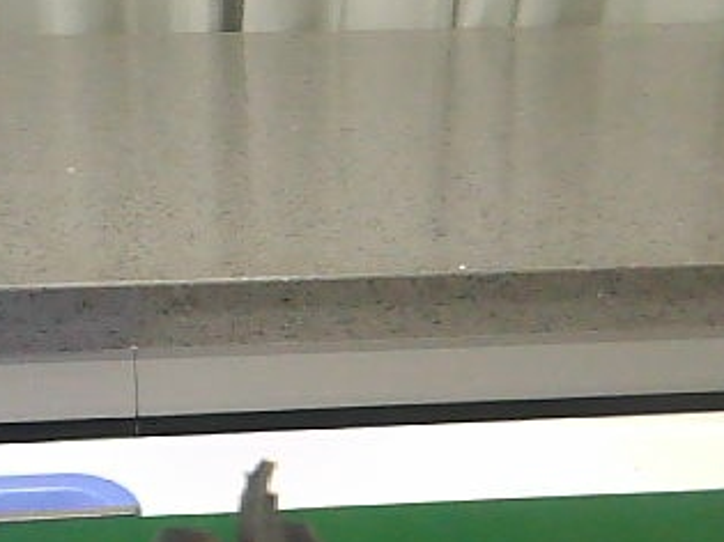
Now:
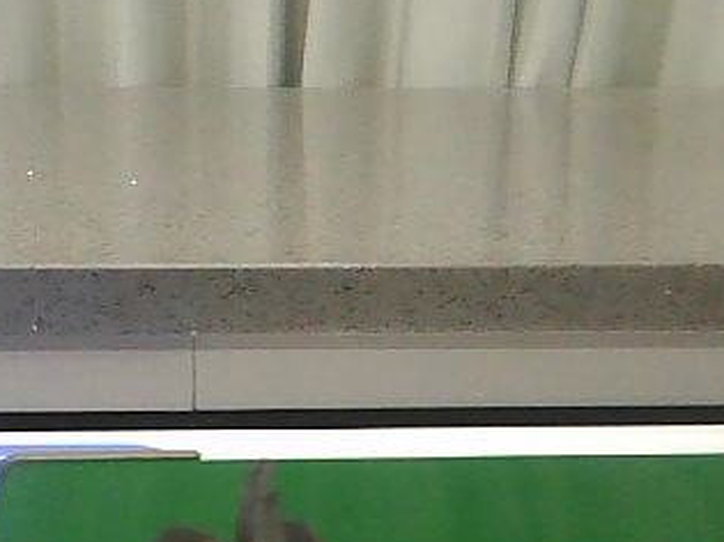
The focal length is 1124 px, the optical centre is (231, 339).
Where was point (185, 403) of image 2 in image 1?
[127, 409]
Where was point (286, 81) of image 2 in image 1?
[227, 22]
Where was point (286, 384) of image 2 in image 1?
[228, 391]
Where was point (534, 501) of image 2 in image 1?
out of view
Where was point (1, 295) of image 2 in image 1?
out of view
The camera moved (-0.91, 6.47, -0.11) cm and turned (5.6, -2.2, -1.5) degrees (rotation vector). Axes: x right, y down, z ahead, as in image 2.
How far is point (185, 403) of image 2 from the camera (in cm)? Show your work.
In image 1: (127, 409)
Lens distortion: small
Corrected for the turn = (127, 409) rotated by (-5.6, 2.2, 1.5) degrees = (166, 518)
Shift in y = 518 − 403 = 115 px
Pixels from centre = 518 − 339 = 179 px
Depth = (focal length × move down − pixels from centre × move ahead) ÷ shift = (1124 × 6.47 − 179 × (-0.11)) ÷ 115 = (7272.28 − (-19.69)) ÷ 115 = 7291.97 ÷ 115 = 63.4 cm
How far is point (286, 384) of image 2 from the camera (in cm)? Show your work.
In image 1: (228, 391)
Lens distortion: small
Corrected for the turn = (228, 391) rotated by (-5.6, 2.2, 1.5) degrees = (269, 502)
Shift in y = 502 − 384 = 118 px
Pixels from centre = 502 − 339 = 163 px
Depth = (focal length × move down − pixels from centre × move ahead) ÷ shift = (1124 × 6.47 − 163 × (-0.11)) ÷ 118 = (7272.28 − (-17.93)) ÷ 118 = 7290.21 ÷ 118 = 61.8 cm
